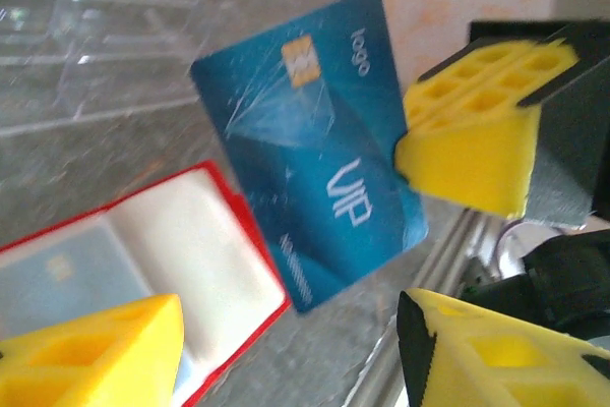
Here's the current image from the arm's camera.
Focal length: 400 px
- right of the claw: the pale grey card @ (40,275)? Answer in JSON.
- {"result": false}
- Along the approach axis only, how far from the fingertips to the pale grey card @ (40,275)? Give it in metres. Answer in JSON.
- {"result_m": 0.060}
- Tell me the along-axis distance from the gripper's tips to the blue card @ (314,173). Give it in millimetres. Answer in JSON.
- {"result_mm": 29}
